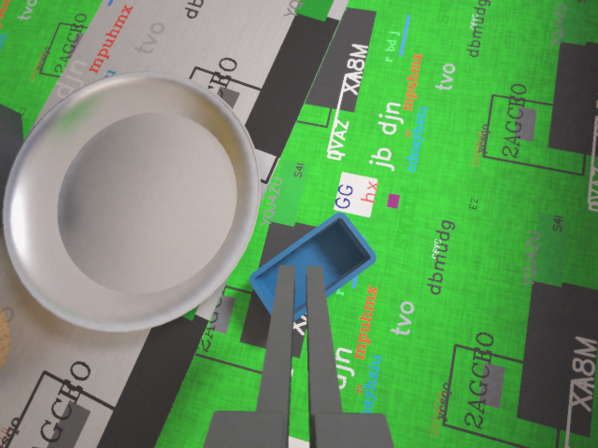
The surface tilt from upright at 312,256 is 90°.
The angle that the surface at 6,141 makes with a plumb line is 0°.
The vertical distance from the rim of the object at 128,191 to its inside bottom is 0.024 metres.
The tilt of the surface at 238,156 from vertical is 59°.
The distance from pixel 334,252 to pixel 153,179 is 0.192 metres.
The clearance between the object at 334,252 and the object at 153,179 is 0.015 metres.
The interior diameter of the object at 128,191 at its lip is 0.238 metres.
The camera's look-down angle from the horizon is 81°.
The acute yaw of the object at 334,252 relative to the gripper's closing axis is 36°.
